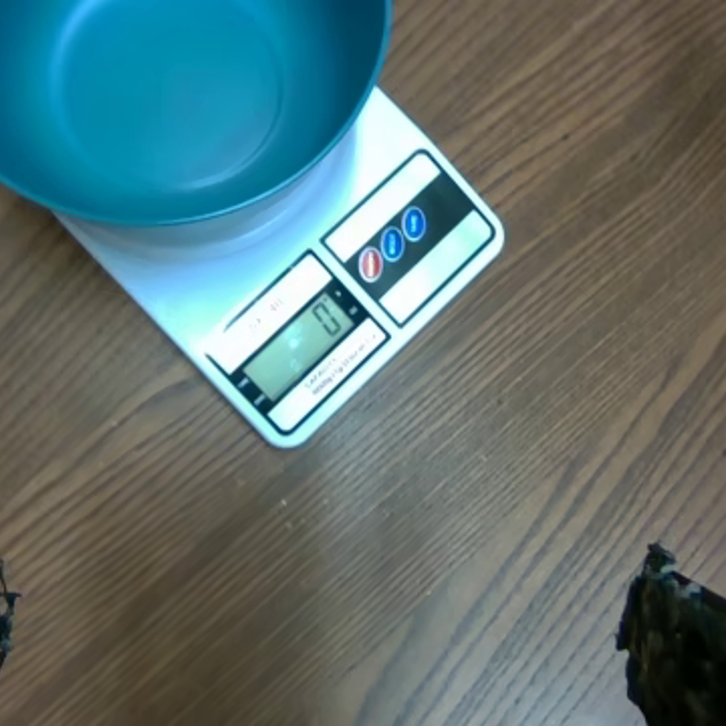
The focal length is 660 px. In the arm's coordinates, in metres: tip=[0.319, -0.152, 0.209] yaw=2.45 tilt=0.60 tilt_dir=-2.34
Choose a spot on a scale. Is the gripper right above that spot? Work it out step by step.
Scale: at (368, 303)
Spot straight below the gripper: (292, 498)
Offset right in the image ≈ 0.033 m
Offset up in the image ≈ 0.091 m
Image right, in the arm's axes = (cos(yaw), sin(yaw)) = (cos(2.45), sin(2.45)) = (-0.770, 0.638)
Image up, in the arm's axes = (-sin(yaw), cos(yaw)) = (-0.638, -0.770)
Move = offset right · image right + offset up · image up = 0.033 · (-0.770, 0.638) + 0.091 · (-0.638, -0.770) = (-0.083, -0.049) m
Goal = tip + move = (0.319, -0.152) + (-0.083, -0.049) = (0.236, -0.201) m
Length of the move = √((-0.083)² + (-0.049)²) = 0.096 m
Lined up (within 0.02 m)? 0.096 ≥ 0.02, so no
